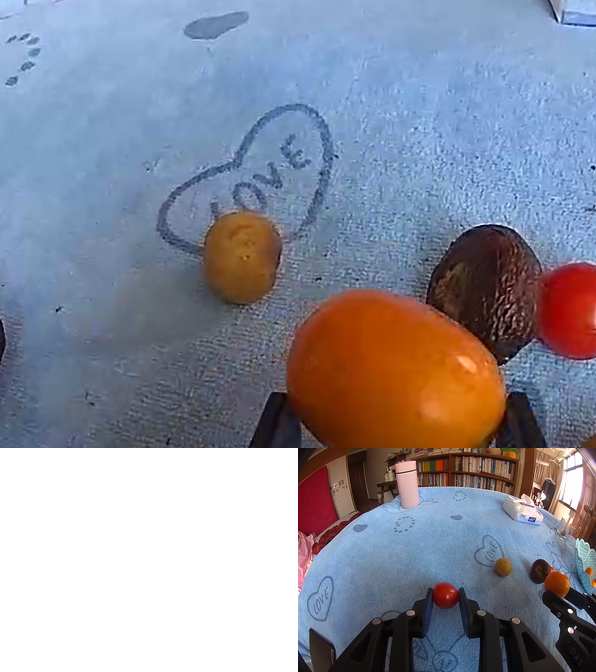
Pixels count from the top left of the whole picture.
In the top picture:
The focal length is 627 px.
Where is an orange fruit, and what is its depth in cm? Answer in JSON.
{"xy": [395, 388], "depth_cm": 10.2}
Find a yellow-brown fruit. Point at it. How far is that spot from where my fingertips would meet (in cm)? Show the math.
Where the fingertips would meet: pixel (396, 427), depth ~ 12.9 cm
Yellow-brown fruit: pixel (241, 258), depth ~ 17.9 cm
Forward = object depth - fingertip depth = 17.9 - 12.9 = 5.0 cm
Right of the fingertips ~ -4.5 cm
Down from the fingertips ~ -3.5 cm
Straight-line distance = sqrt(forward**2 + right**2 + down**2) = sqrt(5.0**2 + (-4.5)**2 + (-3.5)**2) = 7.6 cm
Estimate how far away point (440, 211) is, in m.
0.215
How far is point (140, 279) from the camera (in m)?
0.197
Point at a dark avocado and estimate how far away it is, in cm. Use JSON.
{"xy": [485, 290], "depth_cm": 15.6}
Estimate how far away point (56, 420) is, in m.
0.161
